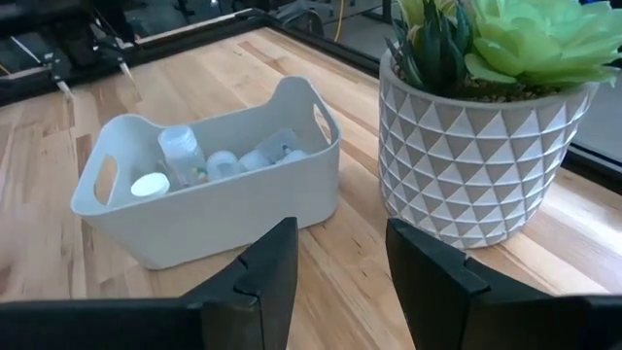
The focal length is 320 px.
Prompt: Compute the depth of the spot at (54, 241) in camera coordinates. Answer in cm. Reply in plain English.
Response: Estimated at 30.0cm.

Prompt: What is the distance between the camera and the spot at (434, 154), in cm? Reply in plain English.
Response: It's about 19.8cm away.

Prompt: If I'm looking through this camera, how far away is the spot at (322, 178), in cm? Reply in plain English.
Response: 23.5cm, roughly.

